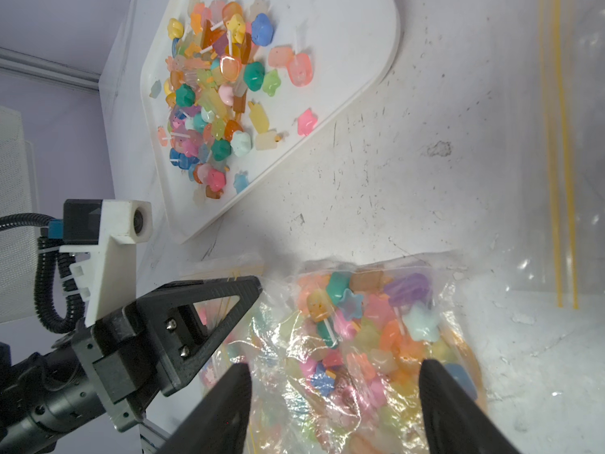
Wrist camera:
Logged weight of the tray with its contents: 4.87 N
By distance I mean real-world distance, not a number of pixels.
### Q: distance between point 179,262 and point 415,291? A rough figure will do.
about 15 in

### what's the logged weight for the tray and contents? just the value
4.87 N

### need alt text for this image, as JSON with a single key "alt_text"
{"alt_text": "Wrist camera view of a robot arm with a black gripper beside small colorful pieces, some in clear plastic and some loose on a tray"}

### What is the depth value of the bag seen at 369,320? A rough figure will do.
about 7 in

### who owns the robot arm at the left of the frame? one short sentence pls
The photo doesn't show who owns the arm, so I can't tell.

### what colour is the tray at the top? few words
white

